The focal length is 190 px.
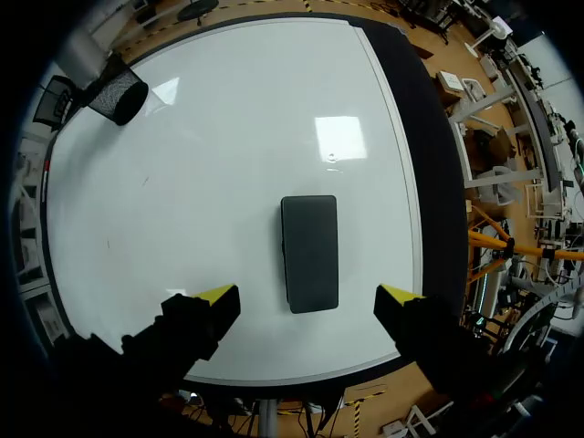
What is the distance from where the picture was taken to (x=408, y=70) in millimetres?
217

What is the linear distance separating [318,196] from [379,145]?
11.9 cm

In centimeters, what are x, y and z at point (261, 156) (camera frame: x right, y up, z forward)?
(-4.5, 6.8, 19.7)

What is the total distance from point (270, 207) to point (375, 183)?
122 mm

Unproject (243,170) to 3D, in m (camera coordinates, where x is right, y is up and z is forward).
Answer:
(-0.065, 0.053, 0.196)

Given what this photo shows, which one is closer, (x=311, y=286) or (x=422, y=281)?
(x=311, y=286)

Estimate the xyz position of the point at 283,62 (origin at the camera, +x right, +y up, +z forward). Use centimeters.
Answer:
(-2.7, 21.3, 19.6)

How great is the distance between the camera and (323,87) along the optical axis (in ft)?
0.662

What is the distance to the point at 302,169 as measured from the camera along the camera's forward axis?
20.2cm

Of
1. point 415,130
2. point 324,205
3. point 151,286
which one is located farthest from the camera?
point 415,130

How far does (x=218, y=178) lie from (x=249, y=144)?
0.166 ft

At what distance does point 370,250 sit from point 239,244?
0.148 m

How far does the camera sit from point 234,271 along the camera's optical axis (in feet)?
0.647

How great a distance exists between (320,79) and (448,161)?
0.733 ft

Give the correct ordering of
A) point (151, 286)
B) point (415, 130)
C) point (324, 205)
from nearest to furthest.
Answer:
1. point (324, 205)
2. point (151, 286)
3. point (415, 130)

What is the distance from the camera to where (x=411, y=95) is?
21.7 cm

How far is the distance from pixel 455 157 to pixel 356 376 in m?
0.385

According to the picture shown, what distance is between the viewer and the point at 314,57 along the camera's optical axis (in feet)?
0.655

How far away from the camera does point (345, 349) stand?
0.213 meters

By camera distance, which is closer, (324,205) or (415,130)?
(324,205)

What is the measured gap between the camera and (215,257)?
7.67 inches

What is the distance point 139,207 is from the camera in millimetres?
182
